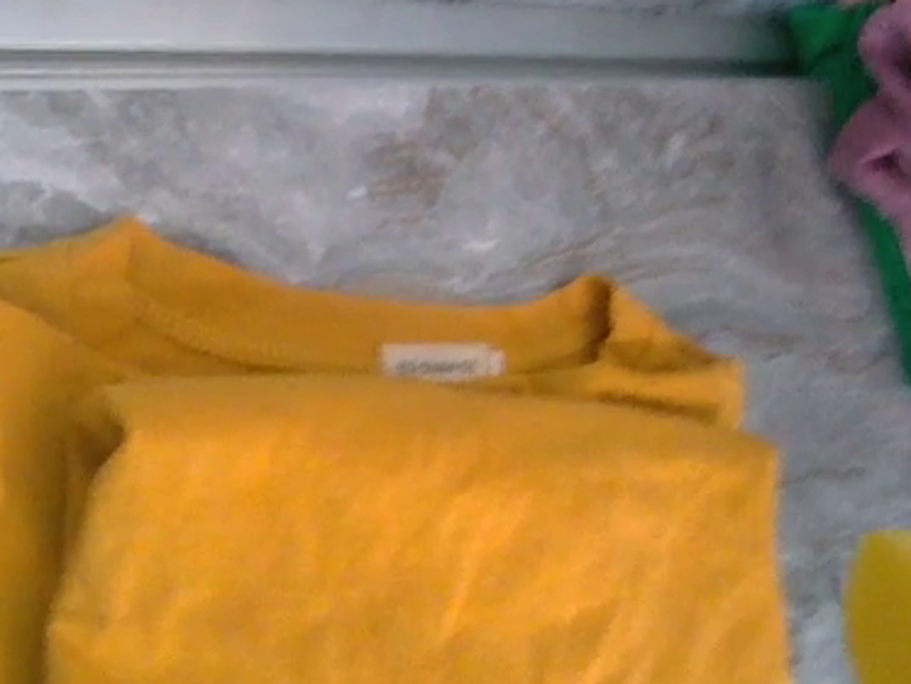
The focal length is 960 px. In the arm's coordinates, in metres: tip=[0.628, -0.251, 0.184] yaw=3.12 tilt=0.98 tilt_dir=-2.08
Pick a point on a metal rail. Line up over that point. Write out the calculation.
Metal rail: at (196, 28)
Where the gripper would land: (60, 591)
Error right in the image ~ 0.028 m
Error up in the image ~ 0.156 m
Image right, in the arm's axes = (cos(yaw), sin(yaw)) = (cos(3.12), sin(3.12)) = (-1.000, 0.022)
Image up, in the arm's axes = (-sin(yaw), cos(yaw)) = (-0.022, -1.000)
Move = error right * image right + error up * image up = 0.028 * (-1.000, 0.022) + 0.156 * (-0.022, -1.000) = (-0.031, -0.155) m
Goal = tip + move = (0.628, -0.251) + (-0.031, -0.155) = (0.597, -0.406) m
Length of the move = sqrt((-0.031)**2 + (-0.155)**2) = 0.158 m
Lined up before the move (within 0.02 m)? 0.158 >= 0.02, so no
